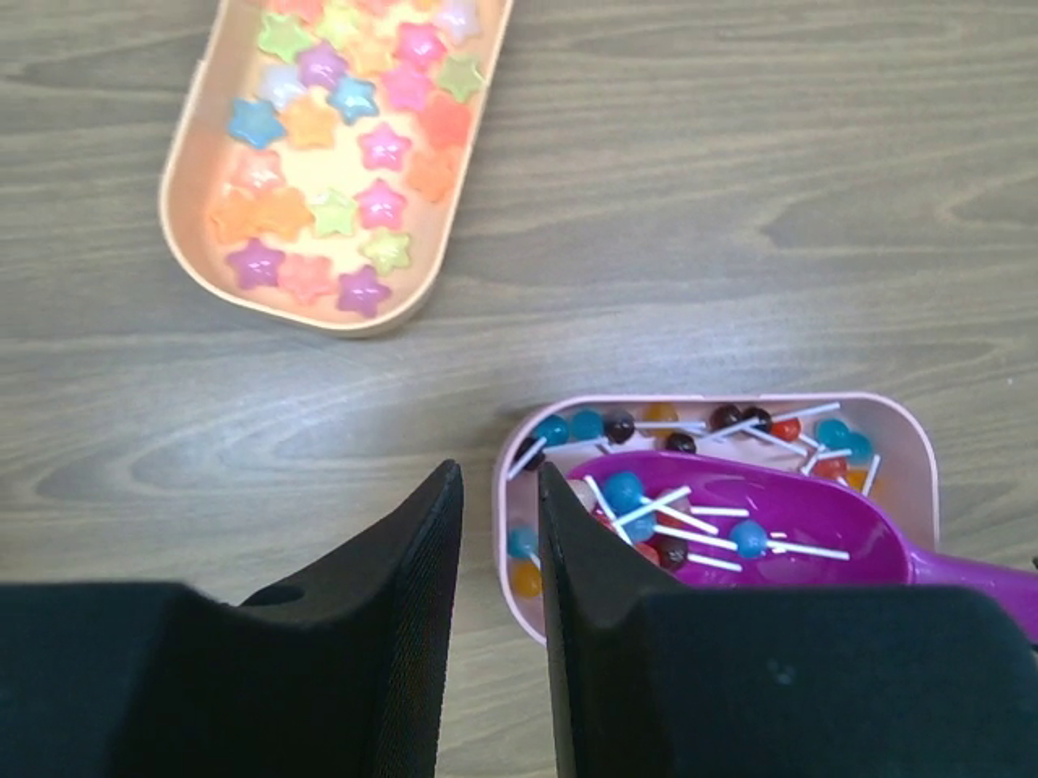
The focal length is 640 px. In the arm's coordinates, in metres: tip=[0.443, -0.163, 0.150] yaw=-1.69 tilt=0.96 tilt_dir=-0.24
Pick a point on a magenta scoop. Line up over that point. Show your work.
Magenta scoop: pixel (802, 511)
Where the gripper would land: (457, 460)
Gap right in the picture ~ 0.125 m
Gap up in the picture ~ -0.018 m
Picture right, in the arm's axes = (cos(yaw), sin(yaw)) = (cos(-1.69), sin(-1.69)) = (-0.119, -0.993)
Picture up, in the arm's axes = (-sin(yaw), cos(yaw)) = (0.993, -0.119)
Move = gap right * picture right + gap up * picture up = 0.125 * (-0.119, -0.993) + (-0.018) * (0.993, -0.119) = (-0.033, -0.122) m
Goal = tip + move = (0.443, -0.163) + (-0.033, -0.122) = (0.410, -0.285) m
Length of the move = sqrt((-0.033)**2 + (-0.122)**2) = 0.126 m
Lined up before the move (within 0.02 m)? 0.126 >= 0.02, so no
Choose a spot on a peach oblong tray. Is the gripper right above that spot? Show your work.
Peach oblong tray: pixel (321, 149)
Where the gripper would land: (457, 460)
Gap right in the picture ~ -0.059 m
Gap up in the picture ~ 0.132 m
Picture right, in the arm's axes = (cos(yaw), sin(yaw)) = (cos(-1.69), sin(-1.69)) = (-0.119, -0.993)
Picture up, in the arm's axes = (-sin(yaw), cos(yaw)) = (0.993, -0.119)
Move = gap right * picture right + gap up * picture up = -0.059 * (-0.119, -0.993) + 0.132 * (0.993, -0.119) = (0.138, 0.043) m
Goal = tip + move = (0.443, -0.163) + (0.138, 0.043) = (0.581, -0.120) m
Length of the move = sqrt(0.138**2 + 0.043**2) = 0.145 m
Lined up (within 0.02 m)? 0.145 >= 0.02, so no
